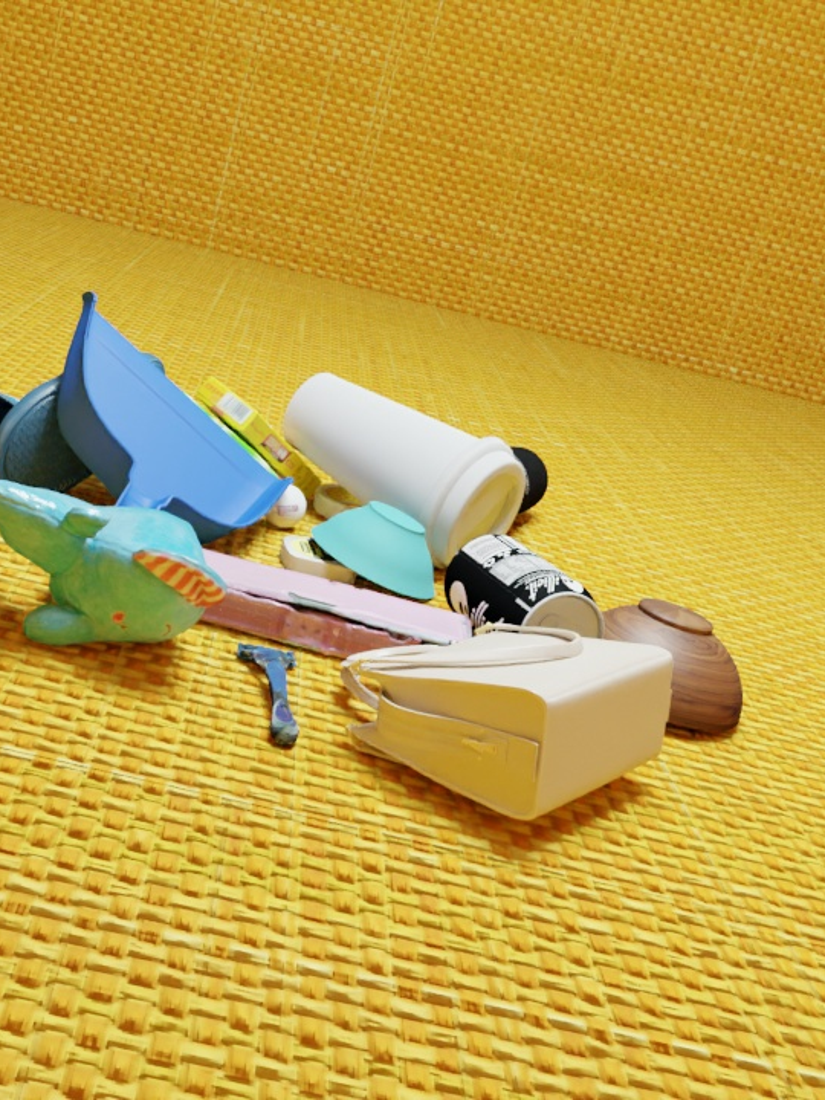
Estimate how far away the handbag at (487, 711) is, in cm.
92.7
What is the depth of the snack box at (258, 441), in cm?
136.5
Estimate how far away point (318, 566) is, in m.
1.200
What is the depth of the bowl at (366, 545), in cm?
121.3
